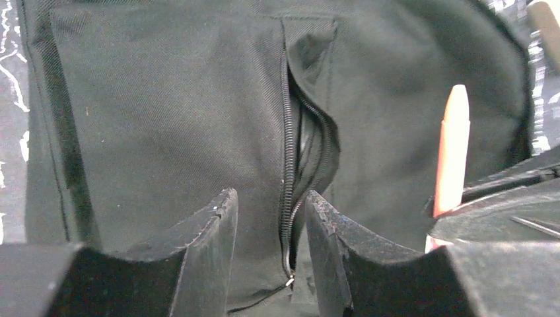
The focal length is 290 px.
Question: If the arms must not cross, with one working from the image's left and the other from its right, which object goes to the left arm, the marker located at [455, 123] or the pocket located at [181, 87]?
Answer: the pocket

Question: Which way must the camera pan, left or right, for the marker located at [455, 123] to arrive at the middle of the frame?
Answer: right

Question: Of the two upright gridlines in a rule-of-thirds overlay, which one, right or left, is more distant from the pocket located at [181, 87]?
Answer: right

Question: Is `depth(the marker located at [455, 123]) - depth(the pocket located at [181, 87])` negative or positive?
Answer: negative

